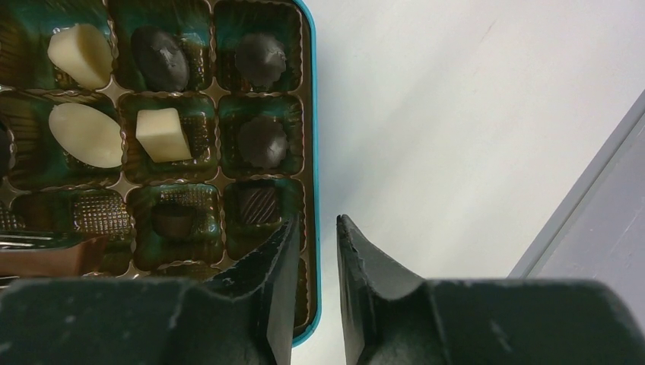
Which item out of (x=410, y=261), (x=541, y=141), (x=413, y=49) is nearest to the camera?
(x=413, y=49)

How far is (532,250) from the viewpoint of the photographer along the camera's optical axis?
12.17 inches

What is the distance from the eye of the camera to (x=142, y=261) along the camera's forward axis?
180 mm

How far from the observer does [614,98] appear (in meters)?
0.312

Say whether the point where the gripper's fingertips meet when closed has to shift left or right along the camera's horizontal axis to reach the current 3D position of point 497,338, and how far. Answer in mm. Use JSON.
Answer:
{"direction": "right", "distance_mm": 18}

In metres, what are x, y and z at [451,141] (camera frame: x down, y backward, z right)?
(-0.034, -0.260, 0.103)

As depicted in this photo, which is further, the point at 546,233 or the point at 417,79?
the point at 546,233

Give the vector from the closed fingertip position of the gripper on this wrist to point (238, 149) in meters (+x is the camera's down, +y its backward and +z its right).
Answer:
(-0.036, -0.038, -0.045)

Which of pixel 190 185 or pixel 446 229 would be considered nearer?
pixel 190 185

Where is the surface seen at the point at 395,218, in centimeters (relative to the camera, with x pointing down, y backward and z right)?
(2.7, -25.2, 5.7)

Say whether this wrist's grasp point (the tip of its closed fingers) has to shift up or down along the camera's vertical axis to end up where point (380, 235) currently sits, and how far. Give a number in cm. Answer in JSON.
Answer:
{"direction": "down", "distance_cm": 2.3}

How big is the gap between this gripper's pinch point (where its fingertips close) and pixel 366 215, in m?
0.102

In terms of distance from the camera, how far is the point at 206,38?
0.175 m

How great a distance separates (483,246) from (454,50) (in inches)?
6.49

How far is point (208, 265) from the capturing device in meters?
0.188

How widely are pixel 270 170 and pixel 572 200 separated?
30.7 cm

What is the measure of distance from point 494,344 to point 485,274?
0.972ft

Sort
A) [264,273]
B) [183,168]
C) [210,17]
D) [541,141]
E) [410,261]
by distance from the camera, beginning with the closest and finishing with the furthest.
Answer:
1. [264,273]
2. [210,17]
3. [183,168]
4. [410,261]
5. [541,141]

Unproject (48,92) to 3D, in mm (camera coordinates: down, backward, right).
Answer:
(-45, -159, -133)

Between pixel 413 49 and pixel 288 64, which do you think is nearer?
pixel 288 64

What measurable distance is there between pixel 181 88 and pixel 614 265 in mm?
423

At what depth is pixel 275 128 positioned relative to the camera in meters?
0.187

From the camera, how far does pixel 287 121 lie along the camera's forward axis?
7.64 inches

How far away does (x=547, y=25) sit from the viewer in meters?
0.275

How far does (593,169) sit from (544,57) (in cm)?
13.6

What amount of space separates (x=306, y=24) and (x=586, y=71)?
27.8cm

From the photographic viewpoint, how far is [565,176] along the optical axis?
0.998 ft
